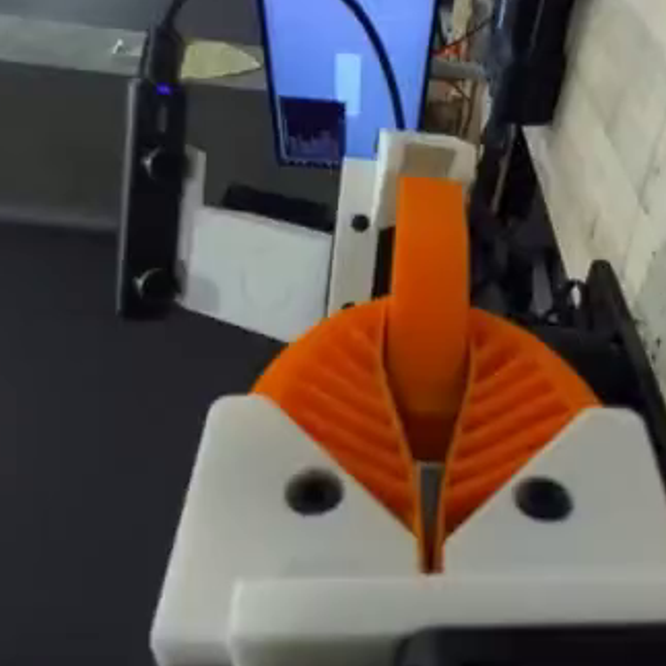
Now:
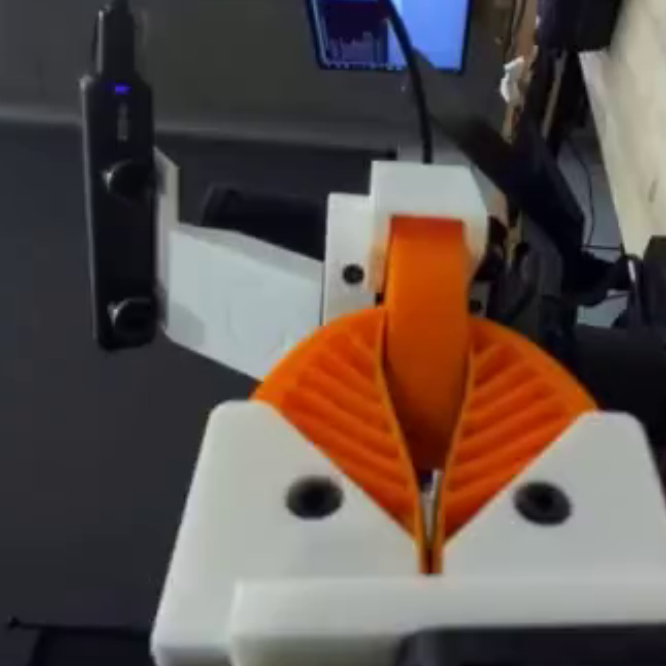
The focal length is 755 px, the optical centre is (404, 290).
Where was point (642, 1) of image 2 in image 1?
[579, 77]
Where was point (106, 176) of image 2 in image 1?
[145, 161]
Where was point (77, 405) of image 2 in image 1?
[7, 497]
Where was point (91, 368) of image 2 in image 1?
[25, 459]
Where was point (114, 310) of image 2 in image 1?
[139, 281]
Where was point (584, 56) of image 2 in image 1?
[529, 131]
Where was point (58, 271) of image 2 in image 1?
out of view
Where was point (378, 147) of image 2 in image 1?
hidden
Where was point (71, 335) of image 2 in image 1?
[5, 425]
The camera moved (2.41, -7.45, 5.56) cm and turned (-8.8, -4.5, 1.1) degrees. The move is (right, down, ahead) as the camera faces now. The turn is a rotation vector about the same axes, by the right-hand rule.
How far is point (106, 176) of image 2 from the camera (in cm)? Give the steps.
Same point in image 1: (145, 161)
Lens distortion: small
Without the rotation = (145, 161) rotated by (8.8, 4.5, -1.1) degrees = (198, 47)
Shift in y = 47 - 176 = -129 px
Pixels from centre = 47 - 290 = -243 px
Depth = (focal length * move down - pixels from centre * move ahead) / shift = (755 * (-7.45) - (-243) * 5.56) / (-129) = (-5624.75 - (-1351.08)) / (-129) = -4273.67 / (-129) = 33.1 cm
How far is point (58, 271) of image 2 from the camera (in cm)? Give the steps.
Same point in image 1: out of view, so can't triangulate
Estimated depth: about 282.8 cm
